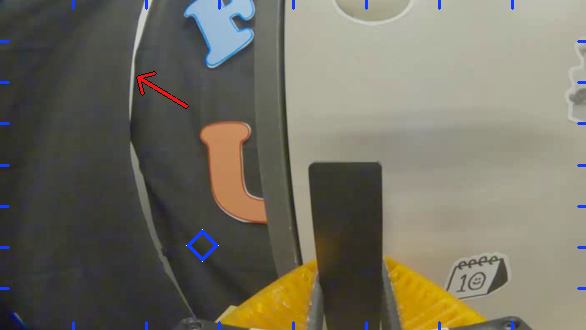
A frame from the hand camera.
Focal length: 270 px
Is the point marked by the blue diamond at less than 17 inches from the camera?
no
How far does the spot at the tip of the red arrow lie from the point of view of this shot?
32 inches
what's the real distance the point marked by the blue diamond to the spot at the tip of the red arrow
26 inches
